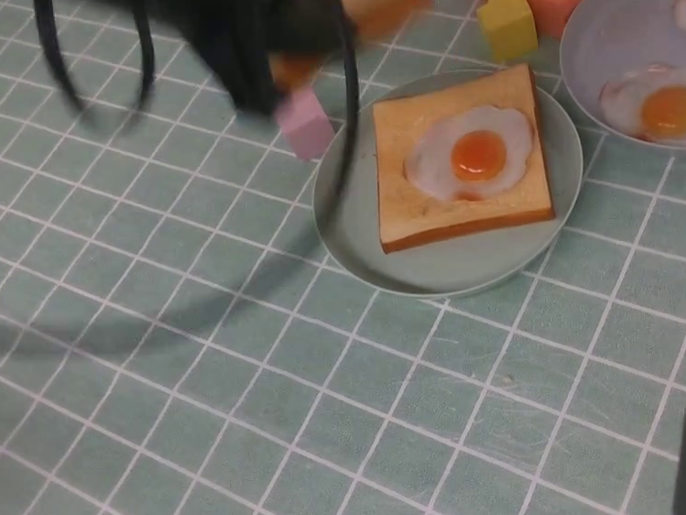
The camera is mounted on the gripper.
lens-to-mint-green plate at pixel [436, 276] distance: 555 mm.
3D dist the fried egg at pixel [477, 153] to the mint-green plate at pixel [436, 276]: 88 mm.
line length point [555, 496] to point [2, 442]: 392 mm.
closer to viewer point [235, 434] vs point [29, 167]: Point [235, 434].
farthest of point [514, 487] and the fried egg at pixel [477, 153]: The fried egg at pixel [477, 153].
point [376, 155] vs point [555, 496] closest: Point [555, 496].
